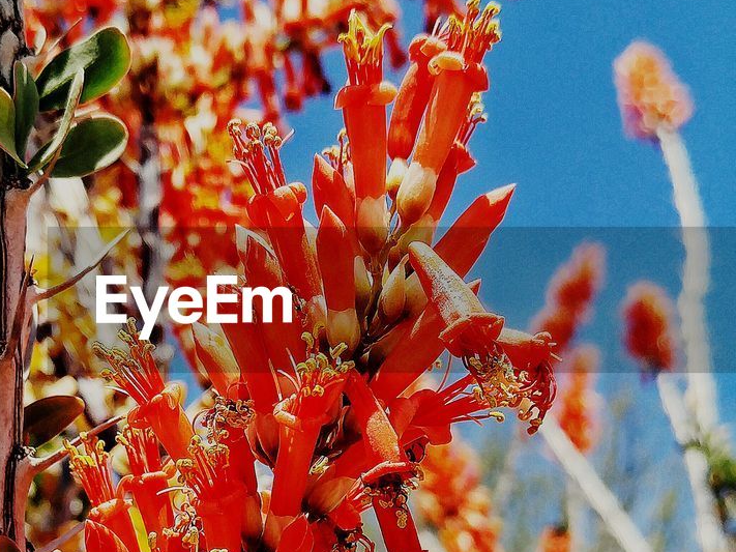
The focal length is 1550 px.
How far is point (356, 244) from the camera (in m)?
0.179
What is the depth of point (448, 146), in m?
0.181
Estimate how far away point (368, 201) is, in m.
0.181
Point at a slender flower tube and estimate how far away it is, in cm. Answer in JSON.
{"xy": [366, 128], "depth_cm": 18.6}
